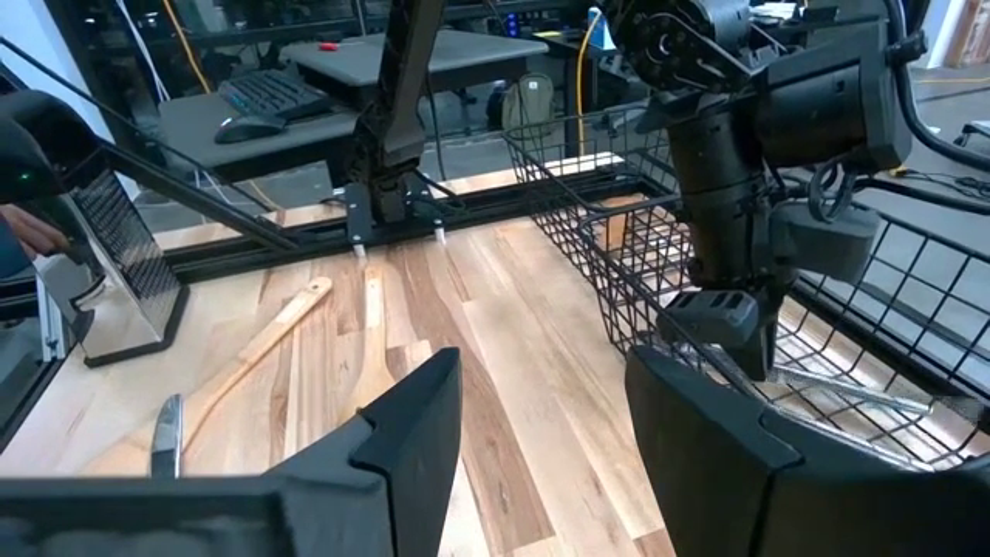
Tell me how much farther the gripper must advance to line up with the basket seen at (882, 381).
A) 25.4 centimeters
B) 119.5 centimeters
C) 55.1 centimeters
A)
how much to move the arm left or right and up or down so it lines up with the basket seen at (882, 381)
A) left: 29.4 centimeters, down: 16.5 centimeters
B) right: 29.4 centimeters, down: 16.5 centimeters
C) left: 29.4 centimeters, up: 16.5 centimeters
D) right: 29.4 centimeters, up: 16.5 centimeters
B)
